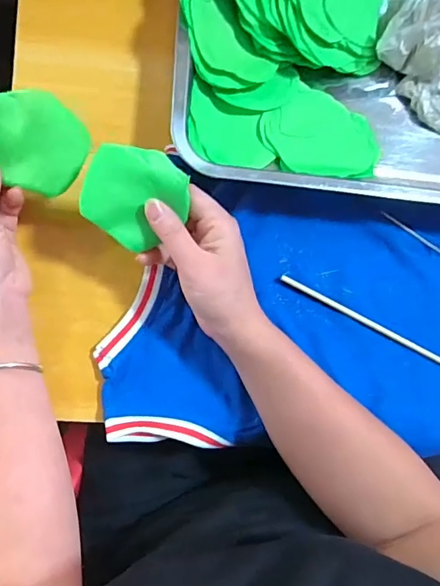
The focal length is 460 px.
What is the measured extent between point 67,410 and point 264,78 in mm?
328

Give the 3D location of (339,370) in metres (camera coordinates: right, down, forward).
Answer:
(0.106, 0.071, 0.422)

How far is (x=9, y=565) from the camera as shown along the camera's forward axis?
284 mm

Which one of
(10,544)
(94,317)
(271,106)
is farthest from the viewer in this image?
(271,106)

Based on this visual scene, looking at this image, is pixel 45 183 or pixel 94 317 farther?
pixel 94 317

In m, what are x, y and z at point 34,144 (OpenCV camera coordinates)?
(-0.132, -0.104, 0.329)

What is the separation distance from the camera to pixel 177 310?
1.240 ft

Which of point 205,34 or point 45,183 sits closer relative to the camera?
point 45,183

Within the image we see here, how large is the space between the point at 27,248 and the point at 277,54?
0.27 m

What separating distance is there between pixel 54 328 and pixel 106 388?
0.07 metres

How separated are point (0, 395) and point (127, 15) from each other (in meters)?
0.34

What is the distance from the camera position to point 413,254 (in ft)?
1.44

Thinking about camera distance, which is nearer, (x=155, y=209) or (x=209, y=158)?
(x=155, y=209)

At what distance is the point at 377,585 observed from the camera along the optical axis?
0.25 metres

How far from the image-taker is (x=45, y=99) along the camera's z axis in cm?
33.1

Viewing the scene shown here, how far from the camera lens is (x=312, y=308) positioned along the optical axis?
0.41 metres

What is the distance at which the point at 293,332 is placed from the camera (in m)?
0.41

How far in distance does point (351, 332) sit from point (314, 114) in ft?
0.63

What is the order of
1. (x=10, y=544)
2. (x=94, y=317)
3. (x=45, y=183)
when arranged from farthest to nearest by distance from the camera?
(x=94, y=317), (x=45, y=183), (x=10, y=544)

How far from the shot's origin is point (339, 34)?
434 mm

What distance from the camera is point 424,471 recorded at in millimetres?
366

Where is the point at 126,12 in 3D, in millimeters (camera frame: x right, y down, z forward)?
(-84, -244, 427)

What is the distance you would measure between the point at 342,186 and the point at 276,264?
0.08 m
